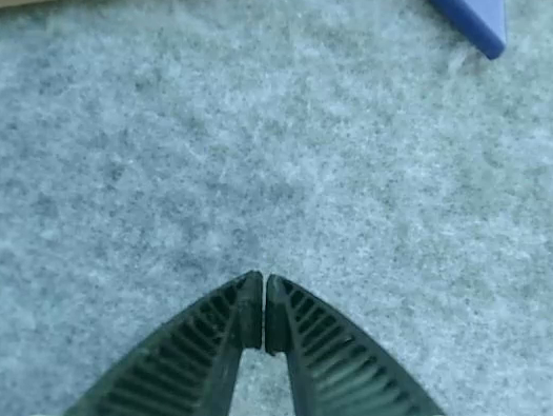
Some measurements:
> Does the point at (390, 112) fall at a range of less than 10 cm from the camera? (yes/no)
no
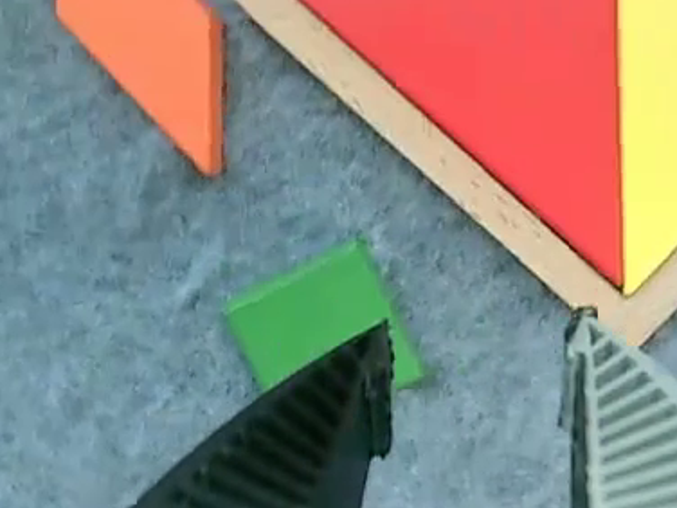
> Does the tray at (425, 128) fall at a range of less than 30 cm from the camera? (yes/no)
yes
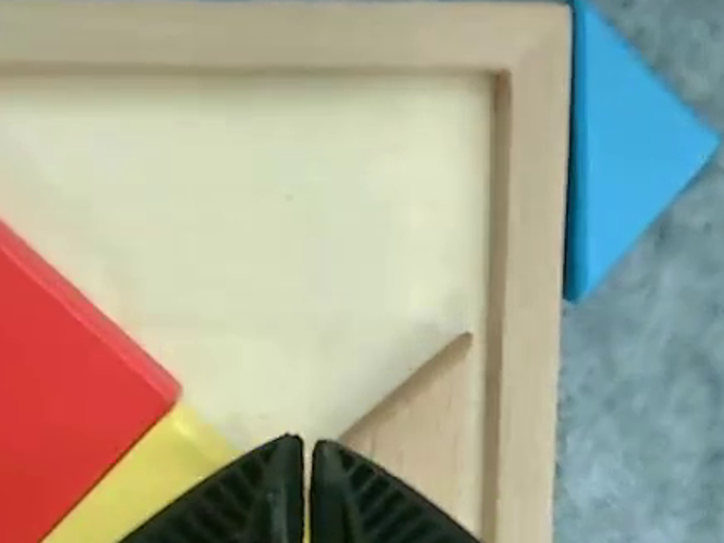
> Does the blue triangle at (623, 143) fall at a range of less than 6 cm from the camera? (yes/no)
no
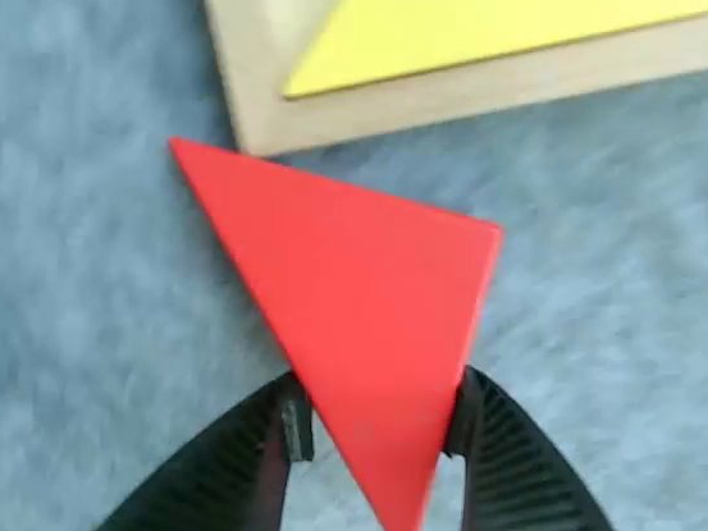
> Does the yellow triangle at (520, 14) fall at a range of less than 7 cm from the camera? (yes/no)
no
